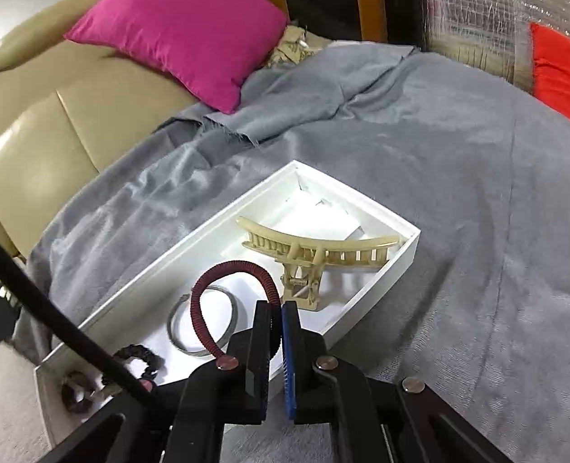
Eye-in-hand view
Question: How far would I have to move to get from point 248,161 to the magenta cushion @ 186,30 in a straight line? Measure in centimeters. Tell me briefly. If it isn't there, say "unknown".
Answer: The distance is about 27.6 centimetres.

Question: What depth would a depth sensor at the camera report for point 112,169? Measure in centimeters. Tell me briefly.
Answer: Roughly 38.7 centimetres.

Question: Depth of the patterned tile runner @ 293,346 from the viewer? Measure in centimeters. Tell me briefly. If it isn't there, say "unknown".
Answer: unknown

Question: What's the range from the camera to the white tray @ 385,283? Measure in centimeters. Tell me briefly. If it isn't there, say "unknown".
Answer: Maybe 18.0 centimetres.

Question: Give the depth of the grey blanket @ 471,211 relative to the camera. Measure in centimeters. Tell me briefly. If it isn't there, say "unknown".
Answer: Somewhere near 23.8 centimetres.

